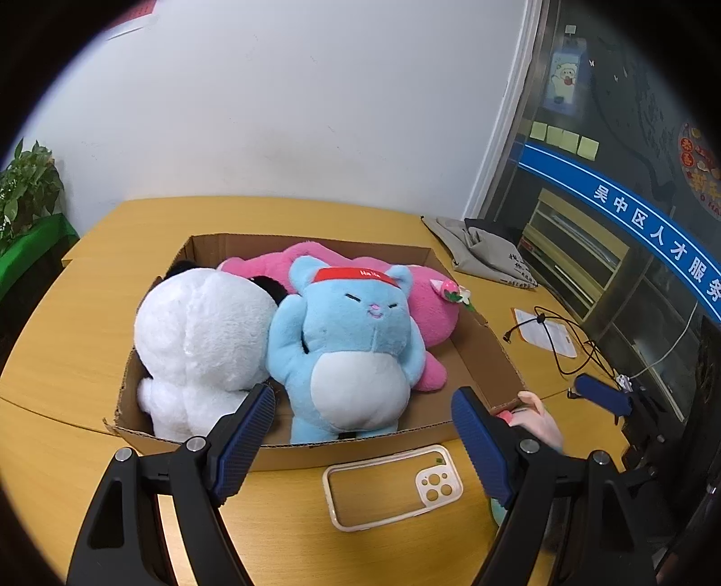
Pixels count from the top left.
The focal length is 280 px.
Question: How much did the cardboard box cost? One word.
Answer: Unknown

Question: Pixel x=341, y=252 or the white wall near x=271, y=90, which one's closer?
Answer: pixel x=341, y=252

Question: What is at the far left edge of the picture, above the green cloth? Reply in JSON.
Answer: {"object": "leafy green plant"}

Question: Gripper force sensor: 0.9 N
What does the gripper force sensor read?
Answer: The gripper force sensor reads 0.9 N.

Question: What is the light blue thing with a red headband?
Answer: It is a plush toy animal.

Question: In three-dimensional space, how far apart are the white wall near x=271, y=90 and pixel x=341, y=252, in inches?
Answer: about 23.3 in

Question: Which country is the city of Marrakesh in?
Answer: Morocco

